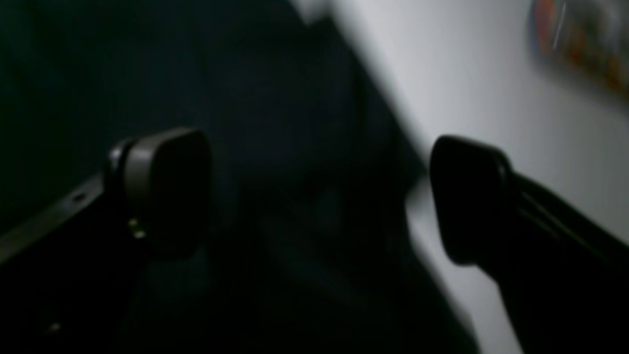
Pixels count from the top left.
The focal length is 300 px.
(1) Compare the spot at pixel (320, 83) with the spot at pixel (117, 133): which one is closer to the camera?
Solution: Going with the spot at pixel (117, 133).
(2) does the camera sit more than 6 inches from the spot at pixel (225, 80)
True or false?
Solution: True.
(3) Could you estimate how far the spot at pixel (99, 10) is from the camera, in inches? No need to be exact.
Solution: Looks like 10 inches.
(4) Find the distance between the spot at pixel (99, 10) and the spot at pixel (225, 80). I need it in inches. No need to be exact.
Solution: 5 inches
